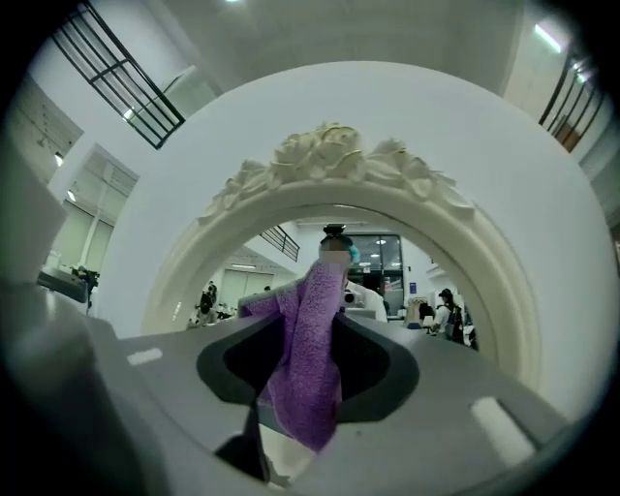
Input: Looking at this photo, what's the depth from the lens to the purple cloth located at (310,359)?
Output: 0.081 m
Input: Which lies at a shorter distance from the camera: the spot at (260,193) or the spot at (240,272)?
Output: the spot at (260,193)
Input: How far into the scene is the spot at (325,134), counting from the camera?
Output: 0.132 m
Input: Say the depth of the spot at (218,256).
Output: 0.194 m
